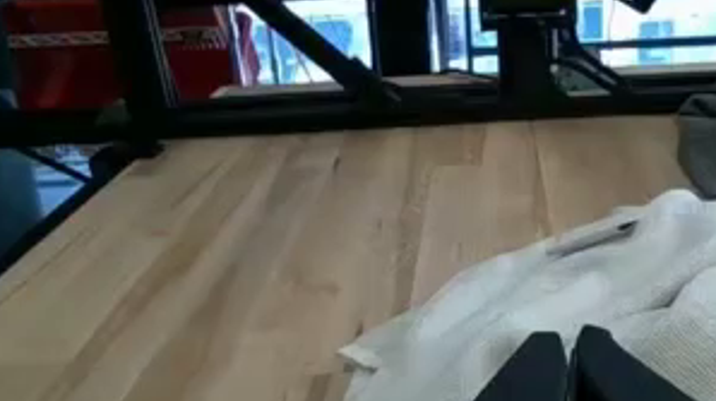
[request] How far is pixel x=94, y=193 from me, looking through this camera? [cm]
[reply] 69.0 cm.
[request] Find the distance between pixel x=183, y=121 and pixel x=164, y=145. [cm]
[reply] 3.0 cm.
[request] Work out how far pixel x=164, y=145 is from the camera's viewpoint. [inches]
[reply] 31.5 in.
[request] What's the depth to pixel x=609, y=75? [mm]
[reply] 748 mm.
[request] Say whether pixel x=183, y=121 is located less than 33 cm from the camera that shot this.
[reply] No.
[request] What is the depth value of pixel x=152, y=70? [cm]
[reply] 78.3 cm.
